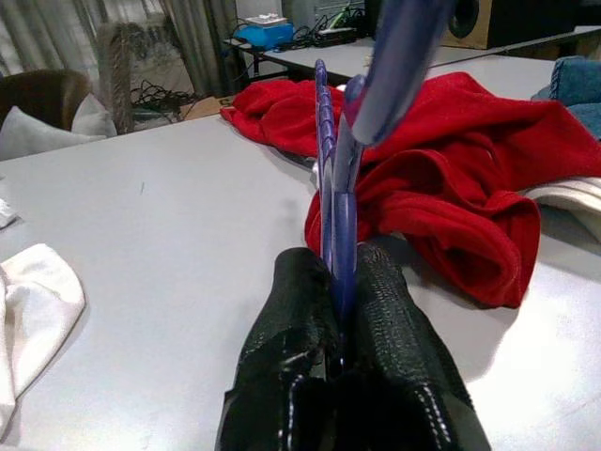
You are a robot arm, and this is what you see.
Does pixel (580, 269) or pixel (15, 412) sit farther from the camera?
pixel (580, 269)
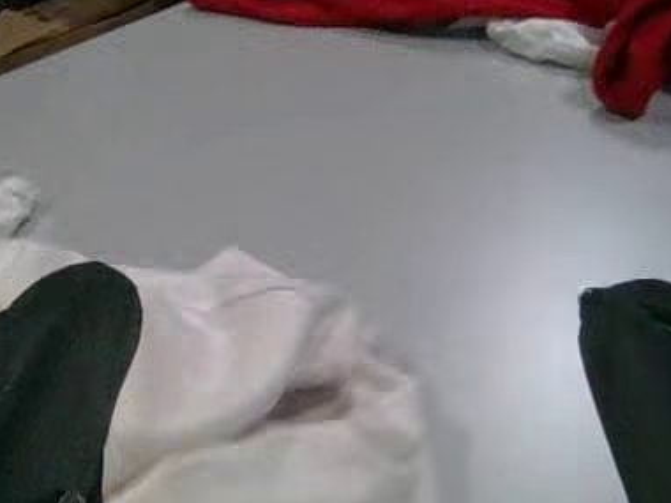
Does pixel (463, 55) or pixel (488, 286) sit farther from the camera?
pixel (463, 55)
